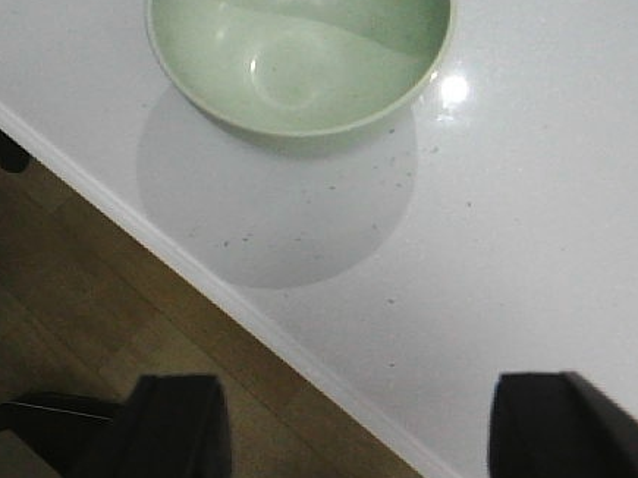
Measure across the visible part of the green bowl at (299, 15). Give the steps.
Physical size ≈ 12.8 cm
Edge pixels: (147, 17), (451, 17)
Size in pixels = 451 − 147 = 304 px
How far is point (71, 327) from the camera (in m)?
1.145
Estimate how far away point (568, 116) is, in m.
0.363
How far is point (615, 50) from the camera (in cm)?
37.8
